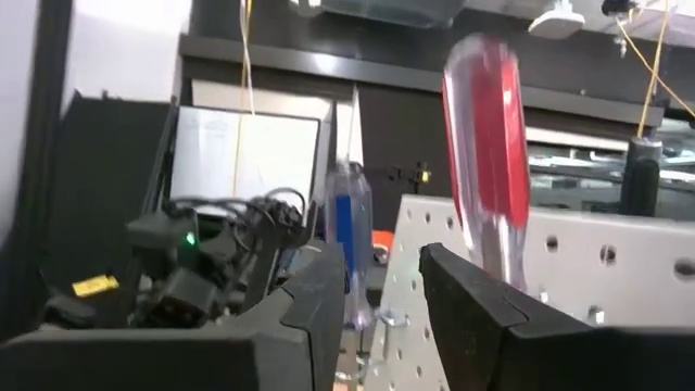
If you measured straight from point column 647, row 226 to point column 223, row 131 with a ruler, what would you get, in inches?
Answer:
123.6 in.
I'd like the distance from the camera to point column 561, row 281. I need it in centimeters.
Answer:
15.7 cm.
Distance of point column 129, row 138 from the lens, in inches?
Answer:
103.1 in.
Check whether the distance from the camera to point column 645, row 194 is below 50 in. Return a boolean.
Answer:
False
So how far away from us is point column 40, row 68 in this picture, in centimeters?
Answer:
54.3 cm.
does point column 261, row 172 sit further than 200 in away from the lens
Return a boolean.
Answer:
False
